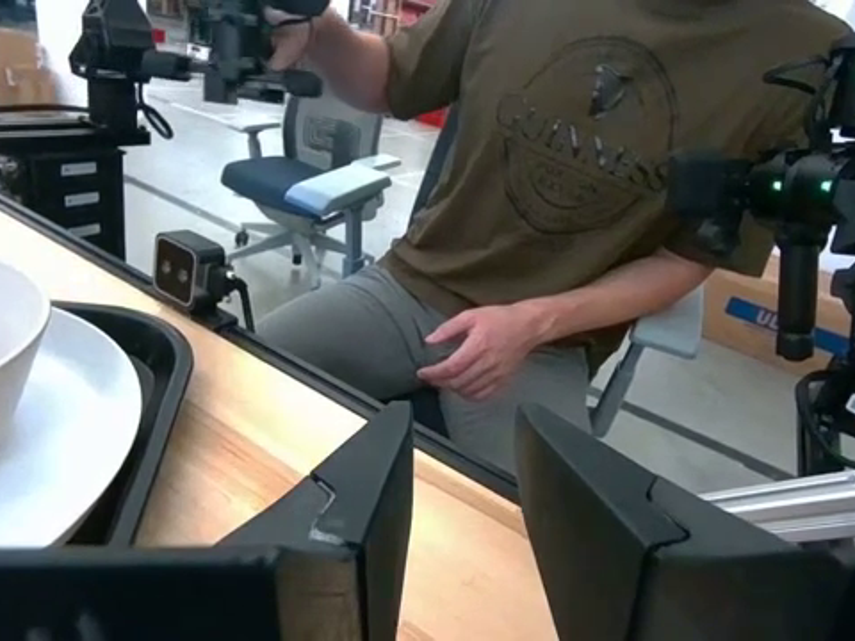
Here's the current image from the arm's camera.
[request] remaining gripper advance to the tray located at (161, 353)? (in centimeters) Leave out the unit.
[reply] 22.7
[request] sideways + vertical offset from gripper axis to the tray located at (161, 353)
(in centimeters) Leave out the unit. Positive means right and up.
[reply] -16.4, -8.0
